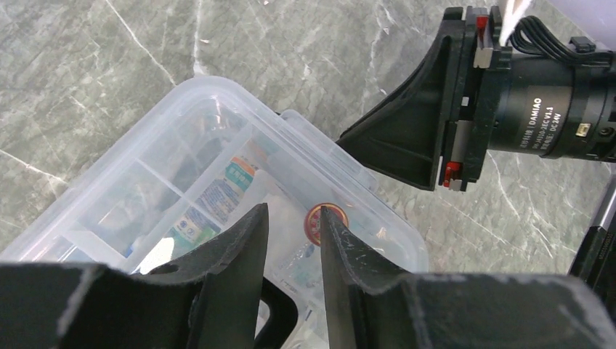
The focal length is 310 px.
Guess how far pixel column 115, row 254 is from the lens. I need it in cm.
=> approx. 14.2 cm
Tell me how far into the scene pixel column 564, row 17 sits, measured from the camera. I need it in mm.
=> approx. 406 mm
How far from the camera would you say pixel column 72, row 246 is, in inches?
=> approx. 5.5 in
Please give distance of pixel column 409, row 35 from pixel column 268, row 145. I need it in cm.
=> approx. 27.0 cm
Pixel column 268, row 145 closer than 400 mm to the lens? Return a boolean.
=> true
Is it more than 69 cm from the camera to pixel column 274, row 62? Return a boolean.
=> false
